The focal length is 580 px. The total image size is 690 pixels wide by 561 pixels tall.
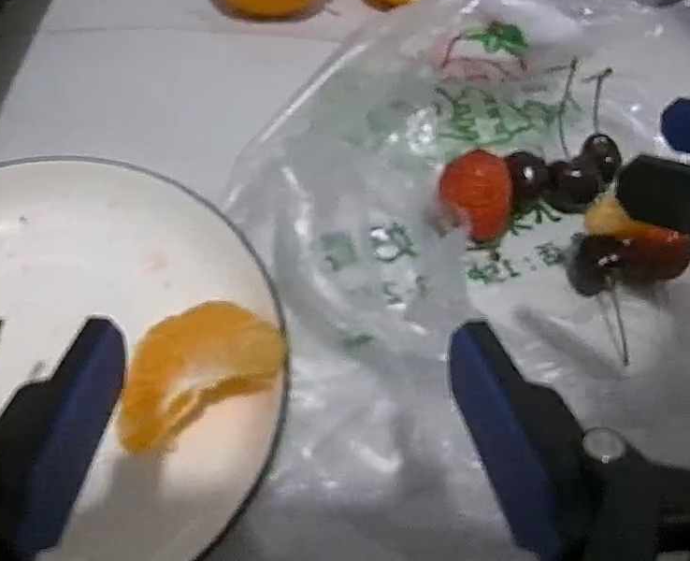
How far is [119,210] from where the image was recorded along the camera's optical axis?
0.221 metres

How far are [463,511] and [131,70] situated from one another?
30.7 centimetres

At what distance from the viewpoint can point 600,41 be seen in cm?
28.0

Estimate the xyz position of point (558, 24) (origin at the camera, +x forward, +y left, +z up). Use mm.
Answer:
(267, -117, 130)

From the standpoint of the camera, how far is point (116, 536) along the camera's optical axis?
0.153 m

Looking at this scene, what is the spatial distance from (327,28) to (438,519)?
330 millimetres

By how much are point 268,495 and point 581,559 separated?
128 mm

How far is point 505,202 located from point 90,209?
0.598 feet

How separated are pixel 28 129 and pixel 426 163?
21.9 centimetres

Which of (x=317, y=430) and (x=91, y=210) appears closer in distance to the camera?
(x=317, y=430)

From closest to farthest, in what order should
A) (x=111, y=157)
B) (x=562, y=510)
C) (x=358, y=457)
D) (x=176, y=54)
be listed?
1. (x=562, y=510)
2. (x=358, y=457)
3. (x=111, y=157)
4. (x=176, y=54)

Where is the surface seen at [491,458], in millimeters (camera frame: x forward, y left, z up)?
(98, -27, -33)

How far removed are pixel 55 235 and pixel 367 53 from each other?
0.524 feet

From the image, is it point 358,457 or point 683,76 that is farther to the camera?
point 683,76

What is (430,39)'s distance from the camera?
257 mm

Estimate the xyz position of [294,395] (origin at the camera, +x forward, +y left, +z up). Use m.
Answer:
(0.198, 0.017, -0.041)

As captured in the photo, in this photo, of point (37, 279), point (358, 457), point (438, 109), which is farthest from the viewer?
point (438, 109)

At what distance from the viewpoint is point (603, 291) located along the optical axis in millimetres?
248

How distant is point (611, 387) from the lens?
0.709ft

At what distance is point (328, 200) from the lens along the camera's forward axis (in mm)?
259

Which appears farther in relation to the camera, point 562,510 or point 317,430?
point 317,430

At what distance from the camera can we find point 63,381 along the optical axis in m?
0.091

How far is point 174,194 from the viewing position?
212 mm
